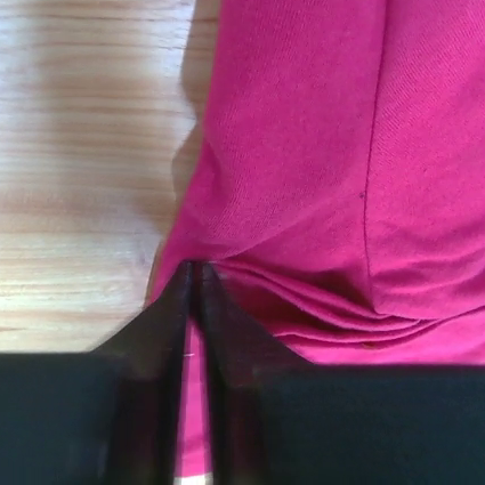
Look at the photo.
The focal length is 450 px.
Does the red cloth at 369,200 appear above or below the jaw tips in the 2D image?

above

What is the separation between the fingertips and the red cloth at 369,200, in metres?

0.060

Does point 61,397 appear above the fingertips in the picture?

no

